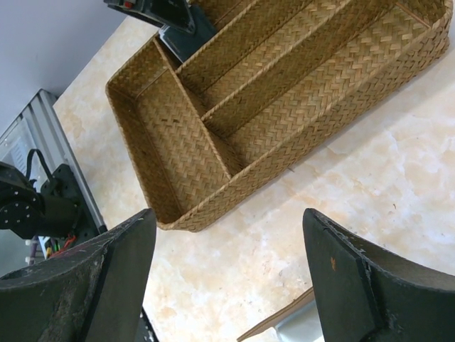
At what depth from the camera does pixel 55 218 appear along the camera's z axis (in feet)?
1.463

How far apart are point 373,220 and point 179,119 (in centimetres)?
28.6

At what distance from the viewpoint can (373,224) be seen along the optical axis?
295 millimetres

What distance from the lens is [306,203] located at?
331 mm

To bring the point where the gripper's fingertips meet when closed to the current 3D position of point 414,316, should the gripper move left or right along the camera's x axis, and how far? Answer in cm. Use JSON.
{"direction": "right", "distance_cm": 3.5}

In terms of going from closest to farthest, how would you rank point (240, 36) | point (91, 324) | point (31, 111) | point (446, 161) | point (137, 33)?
1. point (91, 324)
2. point (446, 161)
3. point (240, 36)
4. point (137, 33)
5. point (31, 111)

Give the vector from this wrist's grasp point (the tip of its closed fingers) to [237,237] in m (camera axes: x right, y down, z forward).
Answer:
(0.011, 0.056, 0.211)

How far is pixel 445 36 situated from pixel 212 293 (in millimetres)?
354

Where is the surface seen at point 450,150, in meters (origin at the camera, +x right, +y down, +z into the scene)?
(0.209, -0.020, 0.279)

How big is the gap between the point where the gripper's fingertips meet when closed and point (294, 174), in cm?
21.1

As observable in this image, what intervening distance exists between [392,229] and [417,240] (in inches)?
0.90

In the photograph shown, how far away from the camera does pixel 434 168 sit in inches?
11.08

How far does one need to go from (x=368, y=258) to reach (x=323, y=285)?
0.118ft

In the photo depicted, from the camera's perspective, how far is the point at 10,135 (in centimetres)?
65.3

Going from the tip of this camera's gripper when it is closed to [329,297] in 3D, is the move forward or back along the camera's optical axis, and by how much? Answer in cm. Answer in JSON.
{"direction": "back", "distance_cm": 4.1}

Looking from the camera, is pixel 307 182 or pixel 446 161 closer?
pixel 446 161

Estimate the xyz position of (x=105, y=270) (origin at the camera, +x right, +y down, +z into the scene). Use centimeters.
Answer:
(-3.5, 2.9, 9.0)

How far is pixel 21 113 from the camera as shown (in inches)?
25.89

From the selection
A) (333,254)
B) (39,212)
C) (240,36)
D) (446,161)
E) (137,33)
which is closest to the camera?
(333,254)

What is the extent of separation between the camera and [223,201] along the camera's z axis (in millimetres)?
335

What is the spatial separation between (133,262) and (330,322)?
0.074 m

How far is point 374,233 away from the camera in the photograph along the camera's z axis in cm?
29.3

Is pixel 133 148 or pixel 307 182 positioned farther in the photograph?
pixel 133 148

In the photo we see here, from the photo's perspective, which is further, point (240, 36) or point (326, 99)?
point (240, 36)

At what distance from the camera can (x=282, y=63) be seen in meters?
0.330

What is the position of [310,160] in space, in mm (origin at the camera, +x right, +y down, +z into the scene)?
(93, -11, 341)

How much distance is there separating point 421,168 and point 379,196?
0.153ft
